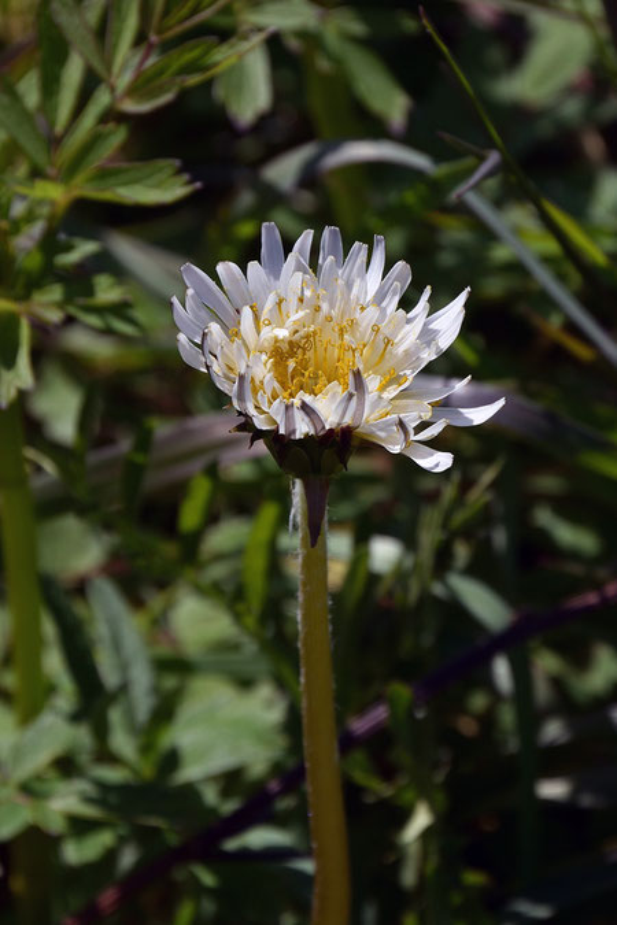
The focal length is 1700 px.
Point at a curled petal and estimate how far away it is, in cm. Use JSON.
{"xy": [468, 414], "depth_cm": 17.8}
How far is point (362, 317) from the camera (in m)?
0.180
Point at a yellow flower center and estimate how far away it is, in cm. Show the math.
Pixel: (313, 359)
Opposite edges: (273, 374), (365, 344)
Span in pixels = sqrt((365 - 273)**2 + (374 - 344)**2) = 97 px
Actual span ~ 1.0 cm
Distance = focal length * actual span / span in pixels = 1700 * 1.0 / 97 = 17.5 cm
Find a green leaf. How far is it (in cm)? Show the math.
Pixel: (122, 650)
Opposite edges: (99, 578), (146, 724)
Span in pixels = sqrt((146 - 99)**2 + (724 - 578)**2) = 153 px
Actual span ~ 2.1 cm
Distance = focal length * actual span / span in pixels = 1700 * 2.1 / 153 = 23.3 cm
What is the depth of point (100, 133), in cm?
20.4
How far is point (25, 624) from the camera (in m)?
0.220
